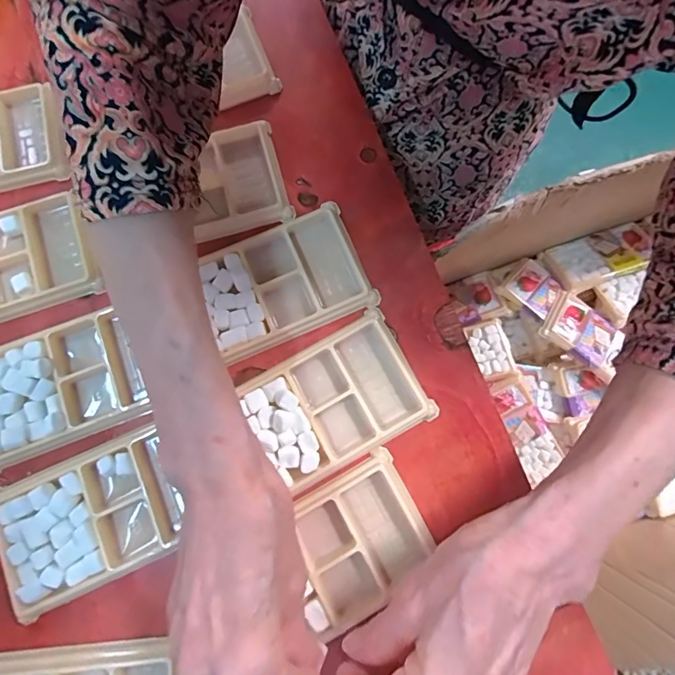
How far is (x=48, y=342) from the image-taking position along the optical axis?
0.280 meters

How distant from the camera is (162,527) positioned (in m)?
0.280

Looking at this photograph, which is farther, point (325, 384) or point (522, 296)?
point (522, 296)

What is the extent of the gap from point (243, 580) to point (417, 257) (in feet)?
0.713

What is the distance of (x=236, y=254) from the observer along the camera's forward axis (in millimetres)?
294

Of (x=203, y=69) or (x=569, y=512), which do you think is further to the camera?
(x=203, y=69)

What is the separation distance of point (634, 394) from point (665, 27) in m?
0.185

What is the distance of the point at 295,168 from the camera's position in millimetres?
308

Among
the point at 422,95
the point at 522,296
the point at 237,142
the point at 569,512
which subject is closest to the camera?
the point at 569,512

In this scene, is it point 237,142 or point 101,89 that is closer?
point 101,89

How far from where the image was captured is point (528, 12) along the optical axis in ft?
0.761

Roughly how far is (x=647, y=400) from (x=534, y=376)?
0.370m

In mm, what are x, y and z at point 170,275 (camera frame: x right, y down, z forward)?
(-78, -30, 197)

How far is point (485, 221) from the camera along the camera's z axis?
1.233 feet

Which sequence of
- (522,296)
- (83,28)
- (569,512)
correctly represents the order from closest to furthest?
(83,28)
(569,512)
(522,296)

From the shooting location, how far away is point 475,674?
0.648ft

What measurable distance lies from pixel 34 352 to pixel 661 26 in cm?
39.9

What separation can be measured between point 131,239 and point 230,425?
9.6cm

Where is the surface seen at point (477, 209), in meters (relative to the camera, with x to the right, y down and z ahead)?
(0.145, -0.137, 0.457)

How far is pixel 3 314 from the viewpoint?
28.4 cm

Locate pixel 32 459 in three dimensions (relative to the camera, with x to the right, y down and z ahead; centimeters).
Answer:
(-20.0, 7.7, 28.4)

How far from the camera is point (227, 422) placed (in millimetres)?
208

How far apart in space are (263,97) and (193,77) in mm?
80
